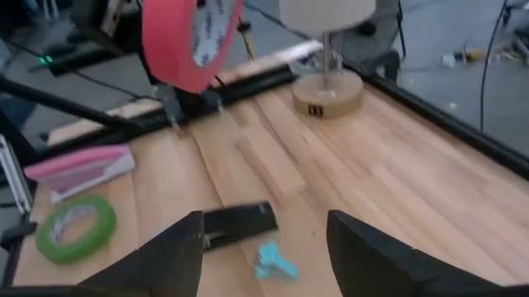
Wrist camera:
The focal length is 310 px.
Q: Would light from a torch held at the green tape roll at (65, 254) have to travel right or left across the picture to reach the red-pink tape roll at (188, 32)?
A: right
Q: Is 'go right' good advice for getting the gripper to the green tape roll at (65, 254), judging by the camera view?
A: no
